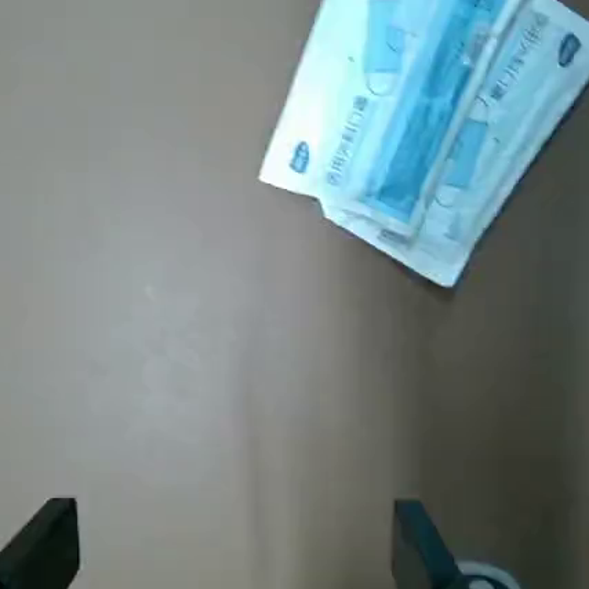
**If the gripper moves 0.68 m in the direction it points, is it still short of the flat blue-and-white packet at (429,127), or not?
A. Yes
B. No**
B. No

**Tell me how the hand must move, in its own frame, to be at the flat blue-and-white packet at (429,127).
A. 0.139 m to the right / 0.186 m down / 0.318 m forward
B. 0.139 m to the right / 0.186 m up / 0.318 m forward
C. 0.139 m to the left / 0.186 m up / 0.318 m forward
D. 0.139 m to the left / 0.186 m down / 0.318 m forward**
B. 0.139 m to the right / 0.186 m up / 0.318 m forward

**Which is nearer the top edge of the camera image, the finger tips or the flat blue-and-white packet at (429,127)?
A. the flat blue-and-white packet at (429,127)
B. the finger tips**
A. the flat blue-and-white packet at (429,127)

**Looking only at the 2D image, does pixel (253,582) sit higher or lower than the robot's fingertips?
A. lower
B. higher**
A. lower

